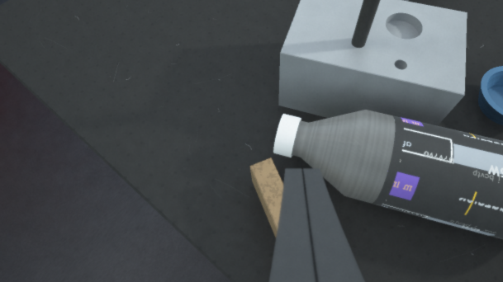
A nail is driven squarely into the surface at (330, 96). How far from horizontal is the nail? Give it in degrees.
0
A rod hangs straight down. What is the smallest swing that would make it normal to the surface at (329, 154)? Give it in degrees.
48
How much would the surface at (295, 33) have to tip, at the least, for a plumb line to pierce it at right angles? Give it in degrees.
0
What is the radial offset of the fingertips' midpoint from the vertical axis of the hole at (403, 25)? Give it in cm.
16
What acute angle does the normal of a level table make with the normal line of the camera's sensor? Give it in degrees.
26
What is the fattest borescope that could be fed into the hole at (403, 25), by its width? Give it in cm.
3
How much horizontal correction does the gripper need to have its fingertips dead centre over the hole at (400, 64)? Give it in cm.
13
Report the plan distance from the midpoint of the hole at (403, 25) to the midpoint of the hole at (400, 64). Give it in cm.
4
